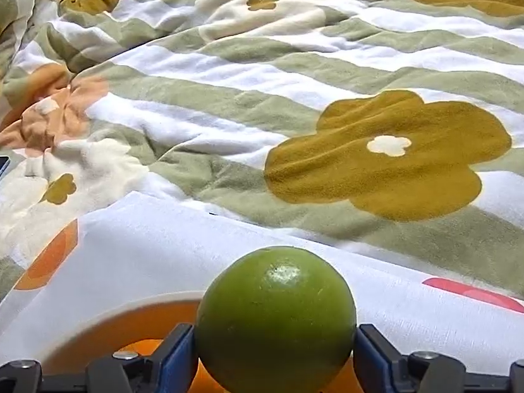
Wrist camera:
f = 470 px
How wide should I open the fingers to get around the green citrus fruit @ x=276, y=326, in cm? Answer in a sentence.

The true width of the green citrus fruit @ x=276, y=326 is 4.8 cm.

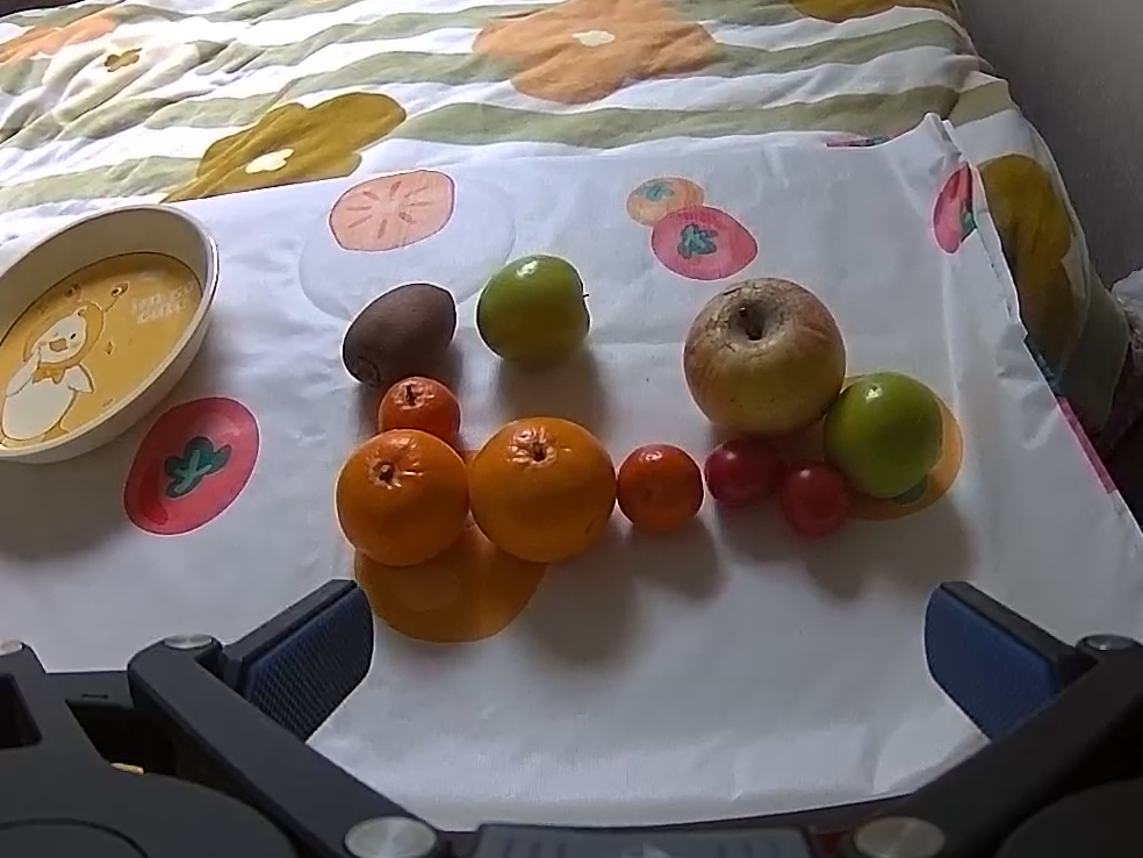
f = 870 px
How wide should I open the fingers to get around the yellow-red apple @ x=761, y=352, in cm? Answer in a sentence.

The true width of the yellow-red apple @ x=761, y=352 is 7.1 cm.

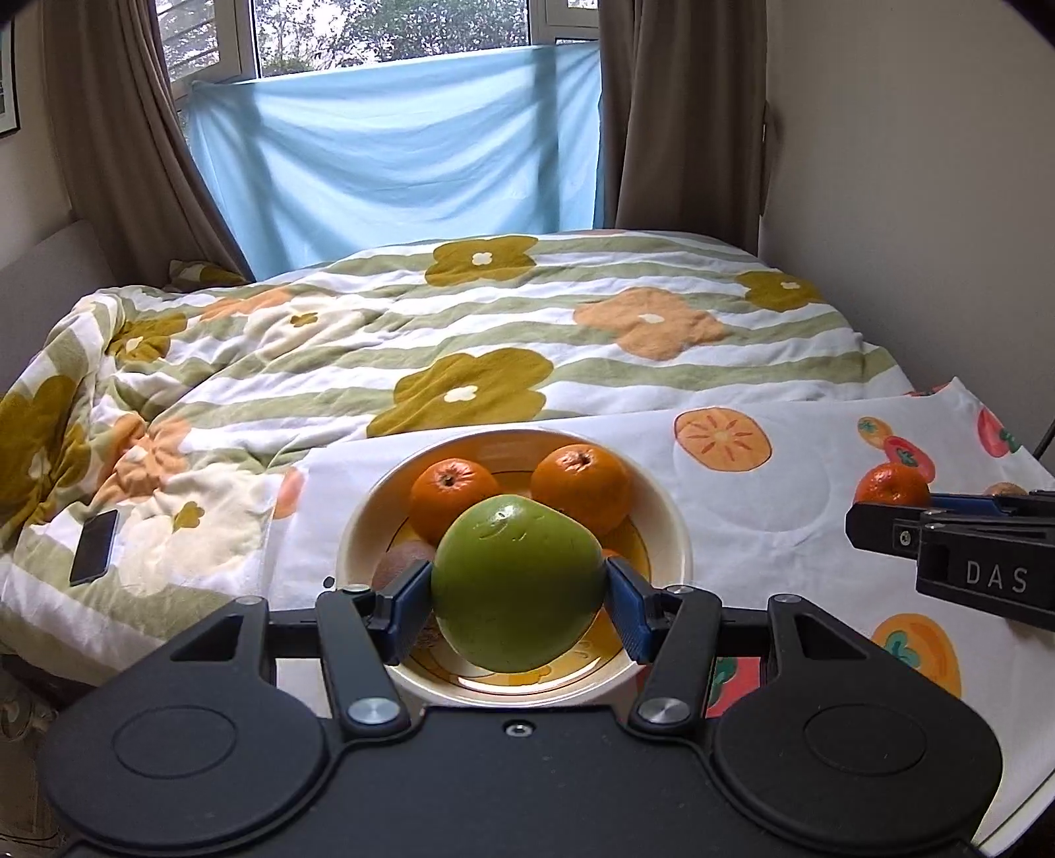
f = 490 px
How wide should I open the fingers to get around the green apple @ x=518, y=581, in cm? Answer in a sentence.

The true width of the green apple @ x=518, y=581 is 4.8 cm.

